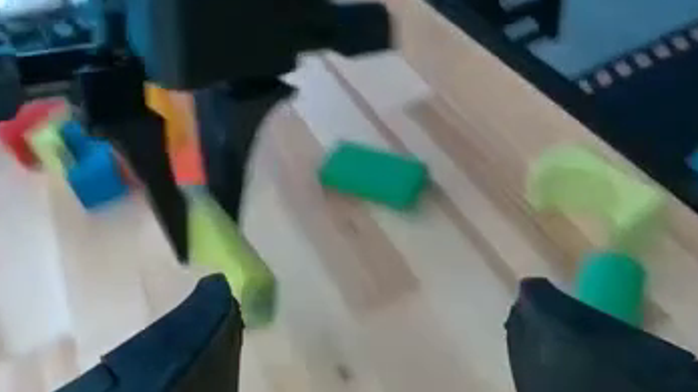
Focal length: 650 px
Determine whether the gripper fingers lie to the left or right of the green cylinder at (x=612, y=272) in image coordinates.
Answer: left
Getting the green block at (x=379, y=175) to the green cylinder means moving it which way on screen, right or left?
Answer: right
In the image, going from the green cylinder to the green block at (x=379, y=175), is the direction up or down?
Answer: up
